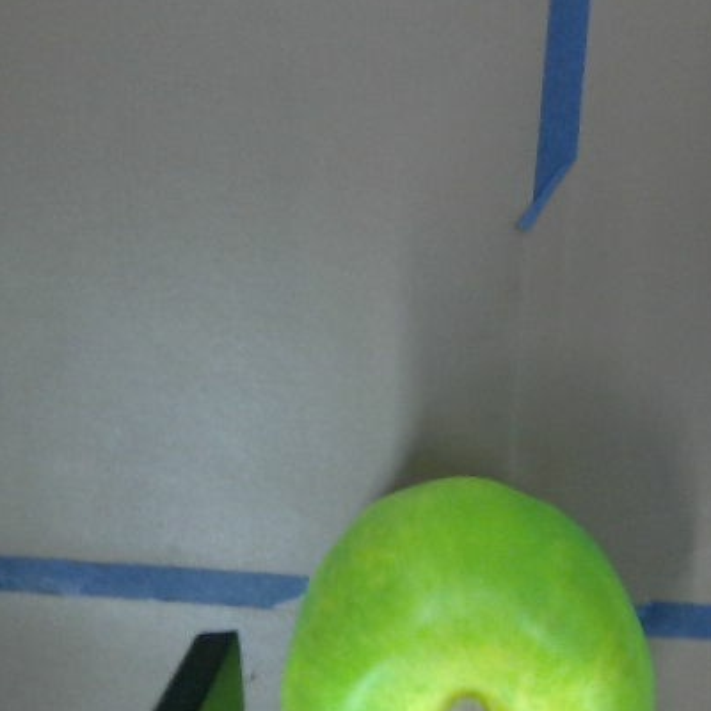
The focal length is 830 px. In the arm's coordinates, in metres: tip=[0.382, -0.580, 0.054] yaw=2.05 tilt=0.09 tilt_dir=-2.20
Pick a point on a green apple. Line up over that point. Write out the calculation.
Green apple: at (470, 630)
Spot straight below the gripper: (487, 644)
Gap right in the picture ≈ -0.004 m
Gap up in the picture ≈ 0.005 m
Picture right, in the arm's axes = (cos(yaw), sin(yaw)) = (cos(2.05), sin(2.05)) = (-0.461, 0.887)
Picture up, in the arm's axes = (-sin(yaw), cos(yaw)) = (-0.887, -0.461)
Move = gap right * picture right + gap up * picture up = -0.004 * (-0.461, 0.887) + 0.005 * (-0.887, -0.461) = (-0.003, -0.006) m
Goal = tip + move = (0.382, -0.580) + (-0.003, -0.006) = (0.379, -0.586) m
Length of the move = sqrt((-0.003)^2 + (-0.006)^2) = 0.007 m
Lined up before moving (within 0.02 m)? 0.007 < 0.02, so yes
